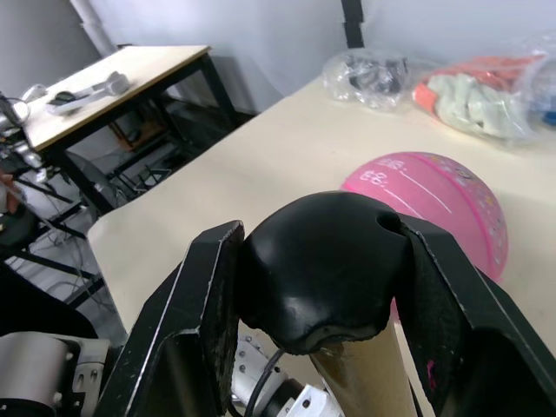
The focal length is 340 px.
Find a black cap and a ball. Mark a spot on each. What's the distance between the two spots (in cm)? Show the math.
Black cap: pixel (317, 261), depth ≈ 7.5 cm
Ball: pixel (443, 195), depth ≈ 28.8 cm
Offset in the image plane ≈ 13.2 cm
Depth offset = 28.8 - 7.5 = 21.3 cm
Straight-line distance = √(offset in the image plane² + depth offset²) = √(13.2² + 21.3²) = 25.1 cm
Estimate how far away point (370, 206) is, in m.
0.090
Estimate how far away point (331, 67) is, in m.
0.776
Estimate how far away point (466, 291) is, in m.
0.062
